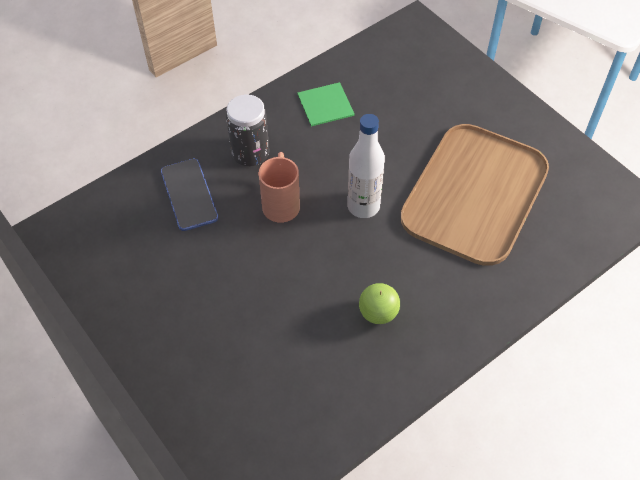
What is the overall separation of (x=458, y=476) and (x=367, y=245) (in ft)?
3.00

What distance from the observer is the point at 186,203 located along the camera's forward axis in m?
1.54

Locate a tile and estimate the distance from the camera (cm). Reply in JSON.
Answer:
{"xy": [325, 104], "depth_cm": 167.3}

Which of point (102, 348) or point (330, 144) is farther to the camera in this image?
point (330, 144)

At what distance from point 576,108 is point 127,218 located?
1814mm

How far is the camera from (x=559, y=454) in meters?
2.17

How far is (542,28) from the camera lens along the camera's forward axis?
9.941 feet

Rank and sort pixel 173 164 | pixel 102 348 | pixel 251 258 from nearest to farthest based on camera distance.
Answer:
pixel 102 348 → pixel 251 258 → pixel 173 164

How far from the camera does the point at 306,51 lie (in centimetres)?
297.1

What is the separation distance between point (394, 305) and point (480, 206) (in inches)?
11.53

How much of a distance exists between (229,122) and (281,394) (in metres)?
0.50

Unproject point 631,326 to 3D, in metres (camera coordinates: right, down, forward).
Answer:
(0.878, 0.244, 2.369)

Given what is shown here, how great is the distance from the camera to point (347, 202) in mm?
1541

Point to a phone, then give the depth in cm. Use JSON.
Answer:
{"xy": [189, 194], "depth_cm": 154.7}

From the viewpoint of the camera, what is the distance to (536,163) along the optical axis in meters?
1.59

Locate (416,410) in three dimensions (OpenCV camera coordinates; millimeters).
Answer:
(152, 269, 1324)

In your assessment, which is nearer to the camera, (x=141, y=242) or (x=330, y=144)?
(x=141, y=242)

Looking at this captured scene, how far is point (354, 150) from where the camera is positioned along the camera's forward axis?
4.619ft

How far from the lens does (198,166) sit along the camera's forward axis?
5.194 feet
